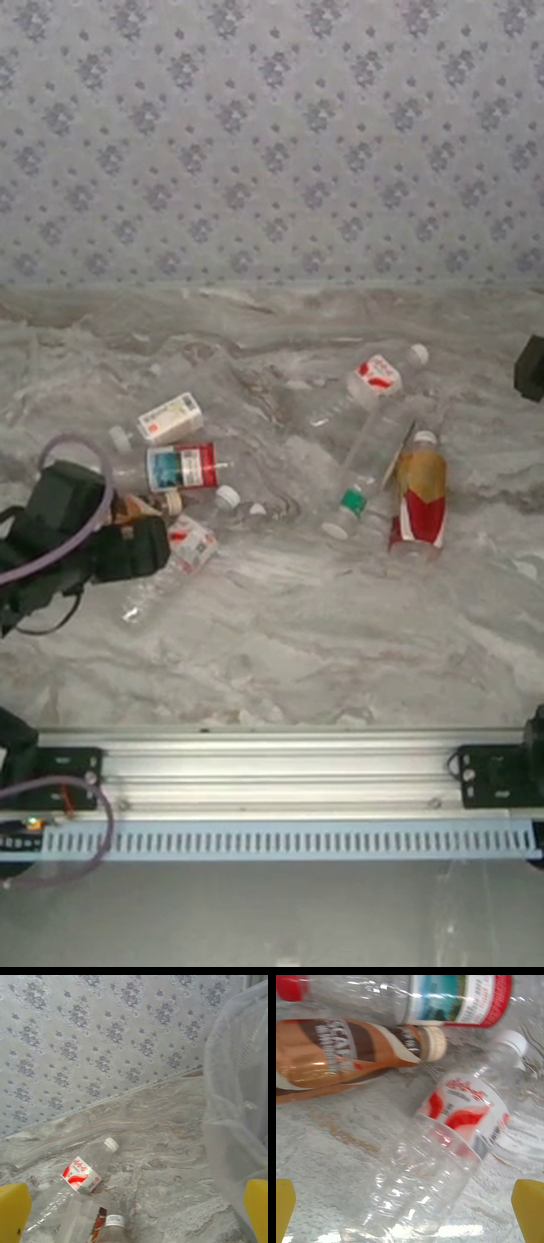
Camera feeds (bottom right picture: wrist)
> Forward distance along the approach axis, fingertips to the red-capped bottle located at column 442, row 997, in centimetres? Roughly is fine. Write numbers in words.
thirteen centimetres
> how far should the hand go to the side and up or down to be in front of the brown bottle located at column 325, row 1053
(in centimetres) Roughly is fine. Write numbers in words.
left five centimetres, up four centimetres
> left or right of the gripper, the red-capped bottle located at column 442, row 997?
right
> Quick check: fingertips to the brown bottle located at column 325, row 1053, along the approach axis, how far, in centimetres? Roughly is fine. Write numbers in words.
eight centimetres
